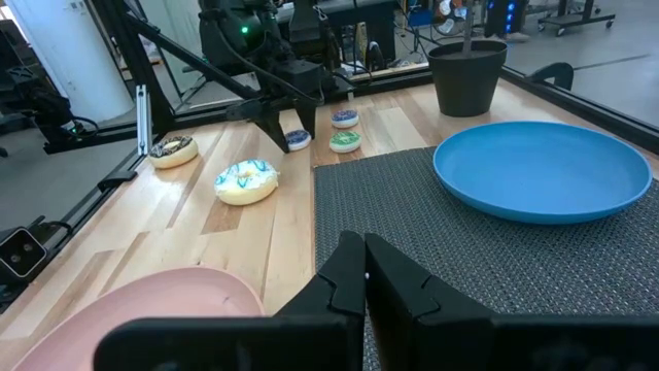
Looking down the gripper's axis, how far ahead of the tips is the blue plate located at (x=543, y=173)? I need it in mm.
268 millimeters forward.
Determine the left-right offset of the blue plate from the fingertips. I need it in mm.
It's 232 millimeters right.
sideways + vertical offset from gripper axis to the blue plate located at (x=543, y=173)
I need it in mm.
Shift 232 millimeters right and 61 millimeters down.
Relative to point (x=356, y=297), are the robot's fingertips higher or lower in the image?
The robot's fingertips are higher in the image.
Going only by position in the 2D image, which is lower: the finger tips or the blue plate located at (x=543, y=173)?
In the 2D image, the finger tips appear lower than the blue plate located at (x=543, y=173).
